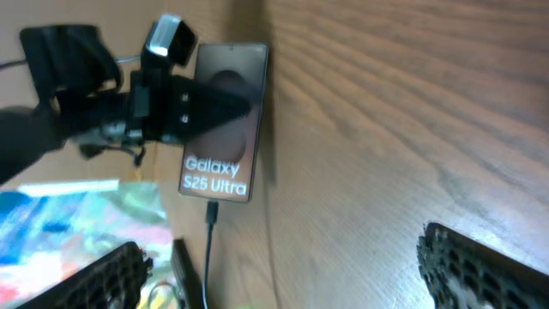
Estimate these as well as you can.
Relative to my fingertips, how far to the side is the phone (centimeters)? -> Left: 5.5 cm
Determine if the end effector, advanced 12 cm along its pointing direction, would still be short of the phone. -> Yep
